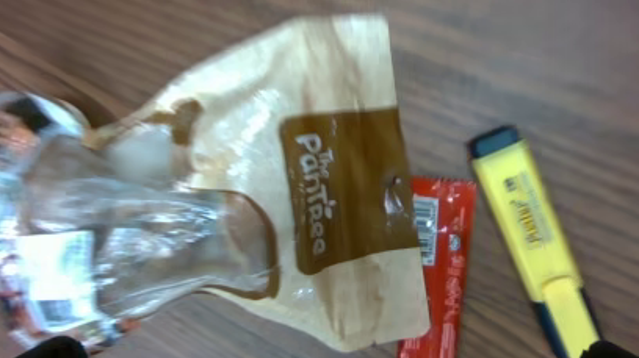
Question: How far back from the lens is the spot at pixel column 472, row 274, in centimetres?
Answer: 25.0 centimetres.

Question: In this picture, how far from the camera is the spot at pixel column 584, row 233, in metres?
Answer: 0.240 metres.

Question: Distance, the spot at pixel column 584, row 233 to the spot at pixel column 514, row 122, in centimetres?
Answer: 6.4 centimetres.

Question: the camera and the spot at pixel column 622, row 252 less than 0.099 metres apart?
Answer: No.

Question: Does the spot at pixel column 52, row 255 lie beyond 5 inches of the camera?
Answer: Yes.

